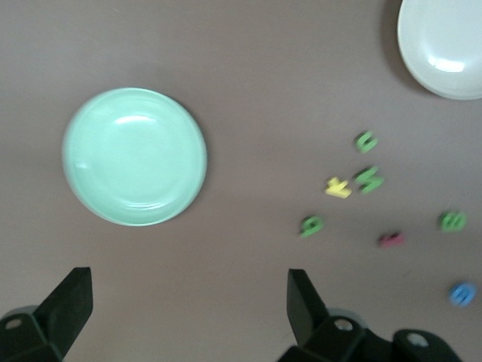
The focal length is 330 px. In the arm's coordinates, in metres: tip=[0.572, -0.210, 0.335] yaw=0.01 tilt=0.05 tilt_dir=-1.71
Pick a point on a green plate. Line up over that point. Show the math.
Green plate: at (134, 147)
Going straight down, the gripper lands at: (204, 174)
Gap right in the picture ≈ -0.105 m
Gap up in the picture ≈ 0.040 m
Picture right, in the arm's axes = (cos(yaw), sin(yaw)) = (cos(0.01), sin(0.01)) = (1.000, 0.010)
Picture up, in the arm's axes = (-sin(yaw), cos(yaw)) = (-0.010, 1.000)
Move = gap right · picture right + gap up · picture up = -0.105 · (1.000, 0.010) + 0.040 · (-0.010, 1.000) = (-0.105, 0.039) m
New position = tip + move = (0.572, -0.210) + (-0.105, 0.039) = (0.467, -0.171) m
Distance to move = √((-0.105)² + 0.039²) = 0.112 m
Lined up already (within 0.02 m)? 0.112 ≥ 0.02, so no
